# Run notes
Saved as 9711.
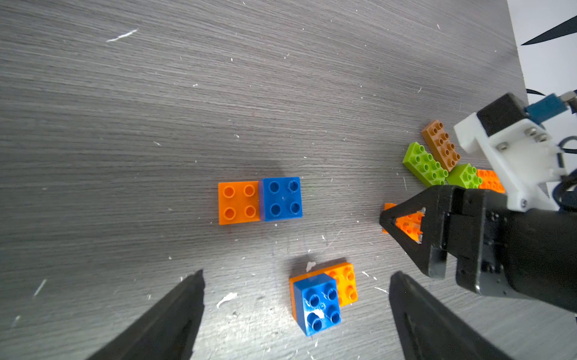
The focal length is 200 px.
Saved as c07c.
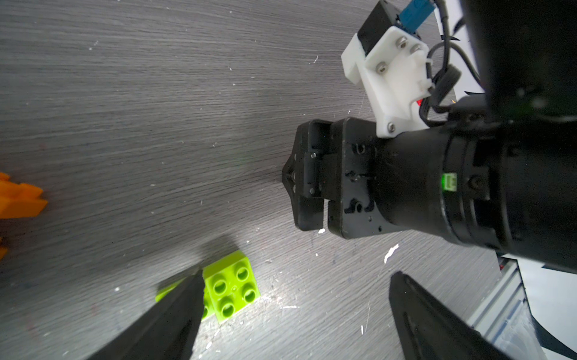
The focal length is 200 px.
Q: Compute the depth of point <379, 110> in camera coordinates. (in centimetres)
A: The estimated depth of point <379, 110> from the camera is 11.8 centimeters.
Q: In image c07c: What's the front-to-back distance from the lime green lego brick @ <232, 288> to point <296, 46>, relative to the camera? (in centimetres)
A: Point <296, 46> sits deeper in the scene than the lime green lego brick @ <232, 288>, by 9.1 centimeters.
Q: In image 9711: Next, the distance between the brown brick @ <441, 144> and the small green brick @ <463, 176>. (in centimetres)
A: The straight-line distance between the brown brick @ <441, 144> and the small green brick @ <463, 176> is 5.1 centimeters.
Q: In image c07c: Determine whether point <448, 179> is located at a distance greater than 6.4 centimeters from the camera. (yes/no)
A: yes
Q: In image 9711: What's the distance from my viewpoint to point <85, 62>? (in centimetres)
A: In camera coordinates, point <85, 62> has a depth of 15.1 centimeters.
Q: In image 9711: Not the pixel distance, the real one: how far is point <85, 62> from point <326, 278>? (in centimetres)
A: The actual distance between point <85, 62> and point <326, 278> is close to 24.6 centimeters.
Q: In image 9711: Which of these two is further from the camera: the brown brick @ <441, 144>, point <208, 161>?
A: Ranking the brown brick @ <441, 144> and point <208, 161> by depth, the farther comes out as the brown brick @ <441, 144>.
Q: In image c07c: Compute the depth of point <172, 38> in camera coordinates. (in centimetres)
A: Relative to the camera, point <172, 38> sits at a depth of 17.3 centimeters.
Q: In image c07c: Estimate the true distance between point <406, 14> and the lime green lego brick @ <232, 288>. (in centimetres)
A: Measured in 3D, the distance from point <406, 14> to the lime green lego brick @ <232, 288> is 19.9 centimeters.
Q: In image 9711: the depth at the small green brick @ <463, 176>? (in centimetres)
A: The range from the camera to the small green brick @ <463, 176> is 27.2 centimeters.
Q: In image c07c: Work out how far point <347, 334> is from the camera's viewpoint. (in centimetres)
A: Measured from the camera, point <347, 334> is 21.4 centimeters away.
